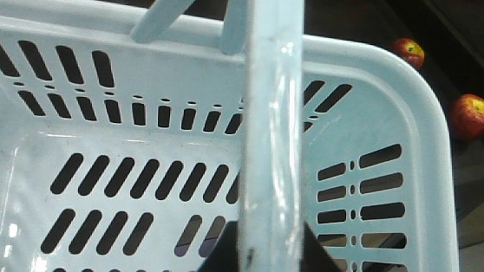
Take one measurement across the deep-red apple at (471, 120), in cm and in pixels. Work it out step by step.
True span ≈ 7.3 cm
Edges: (452, 102), (483, 132)
Apparent span = √((483 - 452)² + (132 - 102)²) = 43 px
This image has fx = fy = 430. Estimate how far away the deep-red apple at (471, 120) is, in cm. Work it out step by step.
Depth = focal length · true span / apparent span = 430 · 7.3 / 43 = 73.0 cm
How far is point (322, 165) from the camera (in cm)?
31.1
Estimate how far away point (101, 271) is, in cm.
30.1
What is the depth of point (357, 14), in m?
0.953
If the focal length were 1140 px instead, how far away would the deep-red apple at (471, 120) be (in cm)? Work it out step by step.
Depth = focal length · true span / apparent span = 1140 · 7.3 / 43 = 193.5 cm
